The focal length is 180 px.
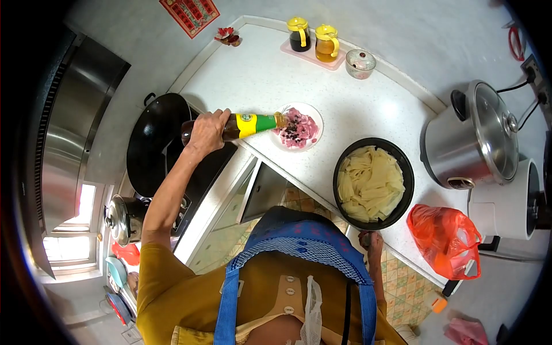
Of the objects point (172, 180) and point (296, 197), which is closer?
point (172, 180)

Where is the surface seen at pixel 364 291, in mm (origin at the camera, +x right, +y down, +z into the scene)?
(105, 168, 189)

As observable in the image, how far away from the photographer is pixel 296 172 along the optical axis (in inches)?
21.98

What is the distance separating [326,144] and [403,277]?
141.1 centimetres

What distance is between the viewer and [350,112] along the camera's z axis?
0.557 m

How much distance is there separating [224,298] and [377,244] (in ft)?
1.362

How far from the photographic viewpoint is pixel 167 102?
574 millimetres

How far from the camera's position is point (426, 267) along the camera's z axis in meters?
0.428

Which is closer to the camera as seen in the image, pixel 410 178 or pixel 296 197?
pixel 410 178

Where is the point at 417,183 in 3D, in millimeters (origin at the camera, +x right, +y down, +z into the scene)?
(435, 44, 484)

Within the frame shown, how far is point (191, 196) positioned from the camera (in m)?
0.661

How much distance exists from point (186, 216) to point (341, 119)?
722 mm

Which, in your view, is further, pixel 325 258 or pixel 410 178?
pixel 410 178

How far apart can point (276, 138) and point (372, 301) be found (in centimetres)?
51.0

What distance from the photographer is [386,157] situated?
447 millimetres

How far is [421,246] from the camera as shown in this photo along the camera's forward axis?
0.387 meters

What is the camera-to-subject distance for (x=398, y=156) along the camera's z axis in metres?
0.419

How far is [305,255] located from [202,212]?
1.870 feet

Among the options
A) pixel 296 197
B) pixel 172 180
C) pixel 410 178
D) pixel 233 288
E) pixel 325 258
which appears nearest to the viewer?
pixel 233 288

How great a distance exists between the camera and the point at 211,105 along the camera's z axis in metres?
0.659

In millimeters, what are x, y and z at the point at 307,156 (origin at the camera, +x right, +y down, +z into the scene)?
(58, -47, 558)

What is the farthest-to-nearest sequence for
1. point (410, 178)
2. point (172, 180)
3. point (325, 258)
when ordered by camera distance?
point (410, 178) > point (172, 180) > point (325, 258)

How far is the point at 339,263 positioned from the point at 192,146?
0.350 metres
